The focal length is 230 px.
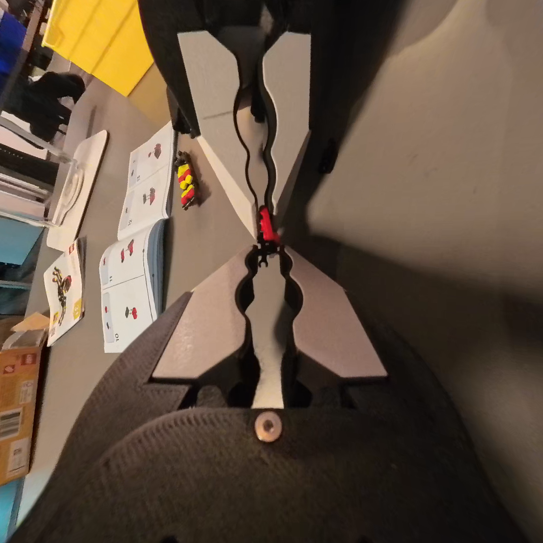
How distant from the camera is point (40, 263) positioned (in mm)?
470

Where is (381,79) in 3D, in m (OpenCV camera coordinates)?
(0.069, -0.121, 0.143)

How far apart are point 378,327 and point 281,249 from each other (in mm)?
69

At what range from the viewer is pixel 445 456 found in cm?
4.9

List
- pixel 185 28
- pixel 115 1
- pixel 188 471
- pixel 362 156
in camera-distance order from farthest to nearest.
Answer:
1. pixel 115 1
2. pixel 362 156
3. pixel 185 28
4. pixel 188 471

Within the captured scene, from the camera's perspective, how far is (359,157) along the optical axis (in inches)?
5.54

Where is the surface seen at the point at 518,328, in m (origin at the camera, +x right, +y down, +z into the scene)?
(0.097, 0.023, 0.090)

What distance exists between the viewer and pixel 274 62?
0.369ft

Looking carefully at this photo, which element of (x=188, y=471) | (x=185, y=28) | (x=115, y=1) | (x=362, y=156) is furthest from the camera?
(x=115, y=1)

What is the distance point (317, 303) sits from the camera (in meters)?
0.090

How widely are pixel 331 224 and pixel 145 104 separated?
0.372m

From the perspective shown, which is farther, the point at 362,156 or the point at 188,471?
the point at 362,156

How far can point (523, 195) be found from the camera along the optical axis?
0.318 ft

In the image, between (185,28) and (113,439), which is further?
(185,28)

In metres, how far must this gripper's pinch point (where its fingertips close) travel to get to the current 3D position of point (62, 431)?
0.344

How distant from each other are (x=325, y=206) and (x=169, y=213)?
174 millimetres

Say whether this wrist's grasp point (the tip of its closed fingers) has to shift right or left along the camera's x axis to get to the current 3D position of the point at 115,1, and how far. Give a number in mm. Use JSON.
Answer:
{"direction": "left", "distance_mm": 196}

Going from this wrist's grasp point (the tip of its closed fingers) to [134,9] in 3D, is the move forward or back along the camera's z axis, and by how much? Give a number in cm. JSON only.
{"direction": "forward", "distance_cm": 14.4}

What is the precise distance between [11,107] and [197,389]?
10.208ft

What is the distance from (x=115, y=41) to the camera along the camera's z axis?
319mm

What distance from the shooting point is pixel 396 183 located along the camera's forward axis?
0.126 meters

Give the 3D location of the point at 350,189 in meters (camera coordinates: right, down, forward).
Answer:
(0.048, -0.050, 0.140)

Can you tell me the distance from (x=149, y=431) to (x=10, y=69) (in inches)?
104.17

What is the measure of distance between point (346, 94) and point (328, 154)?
4.7 cm

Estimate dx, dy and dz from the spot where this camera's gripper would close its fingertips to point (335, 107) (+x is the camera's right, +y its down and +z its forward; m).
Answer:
(0.044, -0.099, 0.005)

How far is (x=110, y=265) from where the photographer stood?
0.832ft
